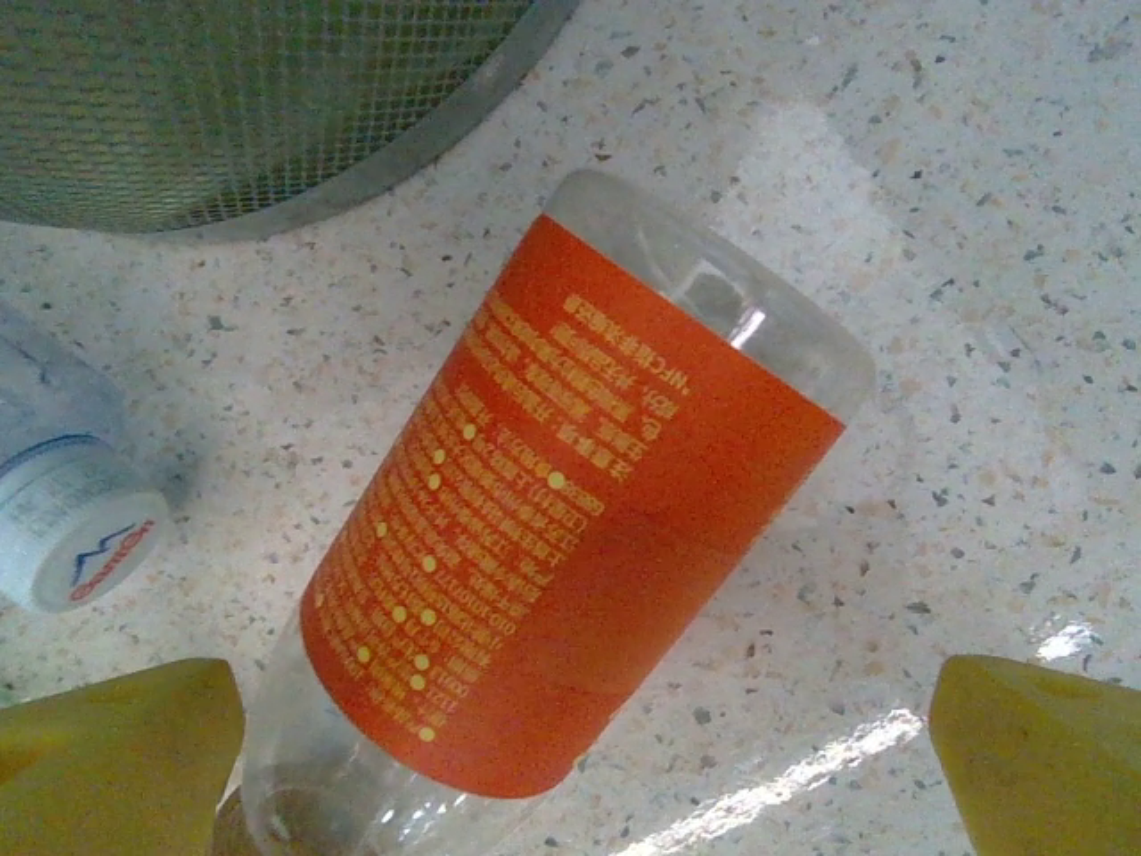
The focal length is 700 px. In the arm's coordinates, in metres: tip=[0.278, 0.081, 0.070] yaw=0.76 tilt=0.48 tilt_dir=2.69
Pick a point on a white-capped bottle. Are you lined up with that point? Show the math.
White-capped bottle: pixel (72, 518)
Going straight down, the gripper lands at: (588, 683)
Gap right in the image ≈ -0.102 m
Gap up in the image ≈ 0.021 m
Image right, in the arm's axes = (cos(yaw), sin(yaw)) = (cos(0.76), sin(0.76)) = (0.725, 0.689)
Image up, in the arm's axes = (-sin(yaw), cos(yaw)) = (-0.689, 0.725)
Move = gap right × image right + gap up × image up = -0.102 × (0.725, 0.689) + 0.021 × (-0.689, 0.725) = (-0.088, -0.055) m
New position = tip + move = (0.278, 0.081) + (-0.088, -0.055) = (0.190, 0.026) m
Length of the move = √((-0.088)² + (-0.055)²) = 0.104 m
Lined up (within 0.02 m)? 0.104 ≥ 0.02, so no
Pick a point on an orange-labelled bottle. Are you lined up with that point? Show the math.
Orange-labelled bottle: pixel (571, 534)
Going straight down, the gripper lands at: (588, 683)
Gap right in the image ≈ -0.001 m
Gap up in the image ≈ 0.023 m
Image right, in the arm's axes = (cos(yaw), sin(yaw)) = (cos(0.76), sin(0.76)) = (0.725, 0.689)
Image up, in the arm's axes = (-sin(yaw), cos(yaw)) = (-0.689, 0.725)
Move = gap right × image right + gap up × image up = -0.001 × (0.725, 0.689) + 0.023 × (-0.689, 0.725) = (-0.017, 0.016) m
New position = tip + move = (0.278, 0.081) + (-0.017, 0.016) = (0.261, 0.097) m
Length of the move = √((-0.017)² + 0.016²) = 0.023 m
Lined up (within 0.02 m)? 0.023 ≥ 0.02, so no
